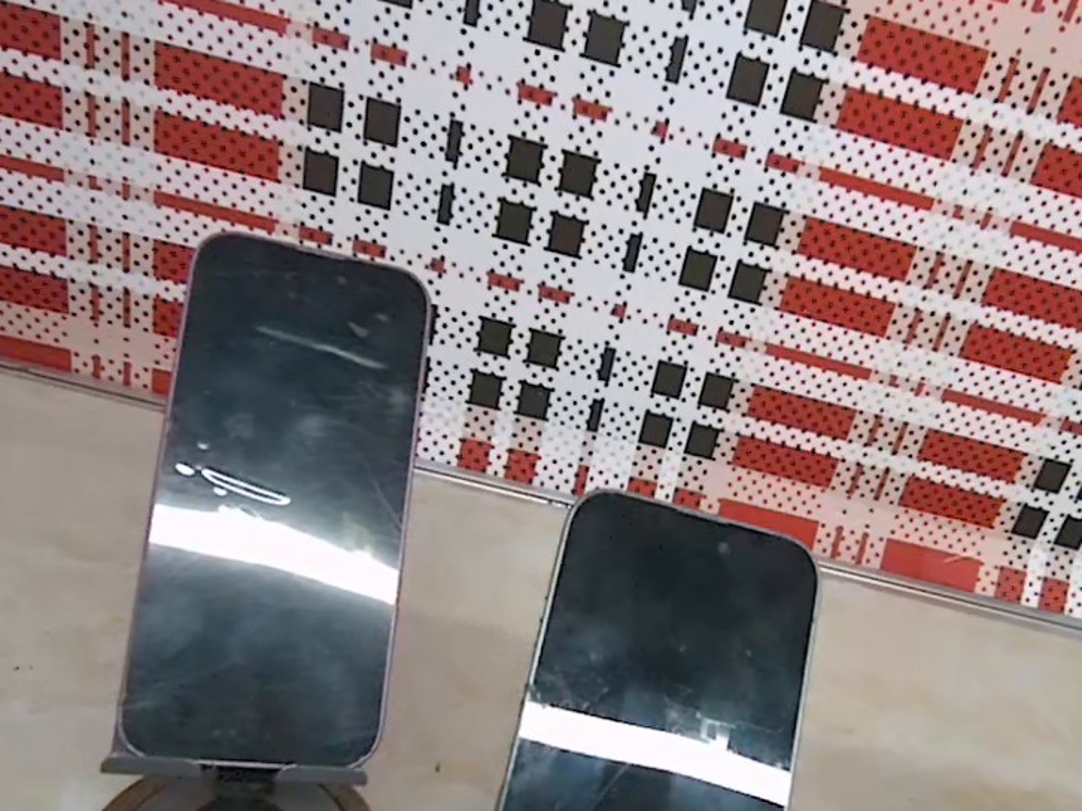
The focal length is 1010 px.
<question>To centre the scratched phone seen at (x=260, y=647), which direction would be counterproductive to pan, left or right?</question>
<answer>Right.</answer>
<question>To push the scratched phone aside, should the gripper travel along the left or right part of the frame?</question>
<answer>Left.</answer>
